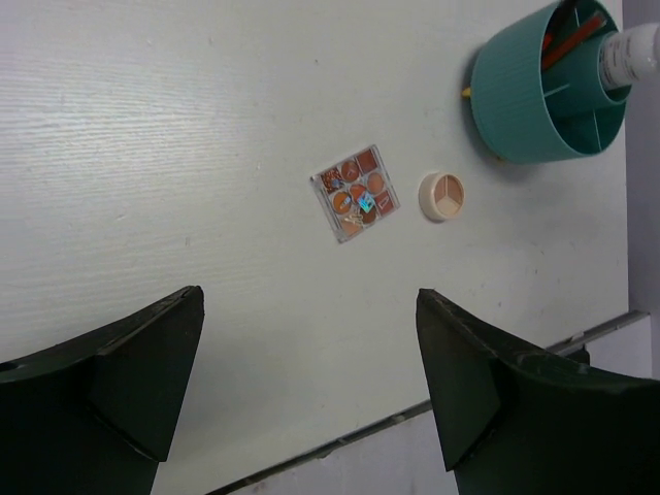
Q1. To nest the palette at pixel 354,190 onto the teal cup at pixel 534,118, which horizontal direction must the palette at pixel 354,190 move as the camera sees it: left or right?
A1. Right.

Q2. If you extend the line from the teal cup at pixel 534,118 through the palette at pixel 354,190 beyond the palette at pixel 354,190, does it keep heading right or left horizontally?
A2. Left.

